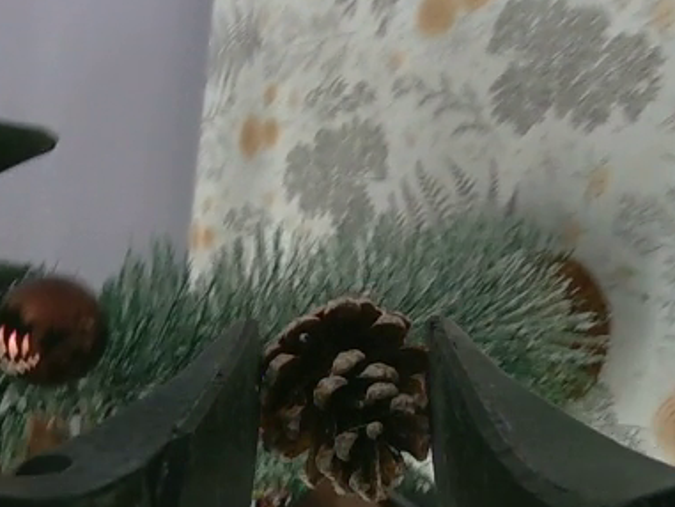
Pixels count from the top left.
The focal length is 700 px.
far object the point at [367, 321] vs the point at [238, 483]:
The point at [367, 321].
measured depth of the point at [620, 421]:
15.2 inches.
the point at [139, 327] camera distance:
10.8 inches.
